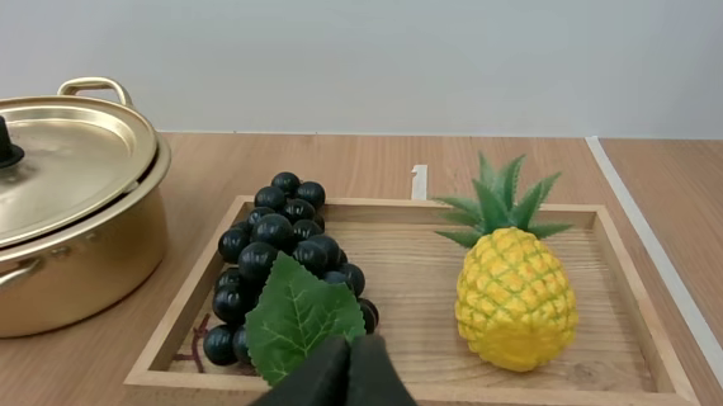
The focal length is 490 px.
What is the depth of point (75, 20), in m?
0.434
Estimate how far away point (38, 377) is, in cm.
25.9
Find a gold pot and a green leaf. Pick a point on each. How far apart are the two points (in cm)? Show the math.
Gold pot: pixel (65, 258), depth ≈ 25.6 cm
Green leaf: pixel (299, 314), depth ≈ 22.3 cm
Offset across the image ≈ 13.4 cm
Depth offset = 25.6 − 22.3 = 3.3 cm
Total distance = √(offset across the image² + depth offset²) = √(13.4² + 3.3²) = 13.8 cm
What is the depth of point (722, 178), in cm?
41.7
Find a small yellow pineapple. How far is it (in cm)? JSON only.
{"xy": [515, 294], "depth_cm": 21.6}
